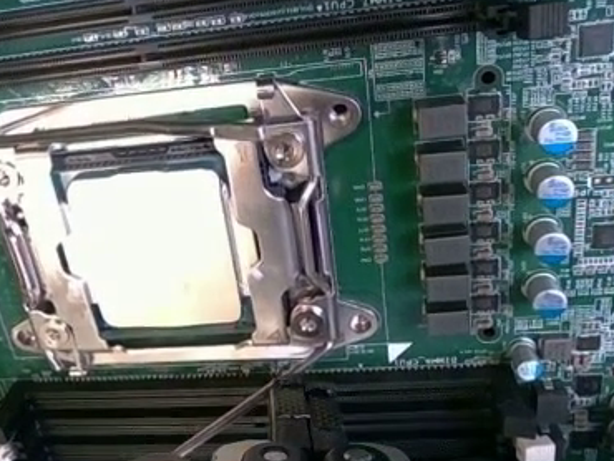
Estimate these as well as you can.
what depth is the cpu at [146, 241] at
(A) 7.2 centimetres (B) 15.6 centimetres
B
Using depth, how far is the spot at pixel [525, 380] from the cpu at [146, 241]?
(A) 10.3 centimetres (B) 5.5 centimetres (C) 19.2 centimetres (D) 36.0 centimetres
A
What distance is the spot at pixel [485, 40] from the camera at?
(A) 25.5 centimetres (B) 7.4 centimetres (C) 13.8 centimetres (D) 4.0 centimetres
C
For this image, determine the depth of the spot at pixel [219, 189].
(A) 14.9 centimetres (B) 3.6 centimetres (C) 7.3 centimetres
A
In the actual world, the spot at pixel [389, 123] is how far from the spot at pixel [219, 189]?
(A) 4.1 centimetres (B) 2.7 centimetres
A
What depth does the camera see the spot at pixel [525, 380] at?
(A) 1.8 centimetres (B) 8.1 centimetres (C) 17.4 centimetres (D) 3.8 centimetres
C
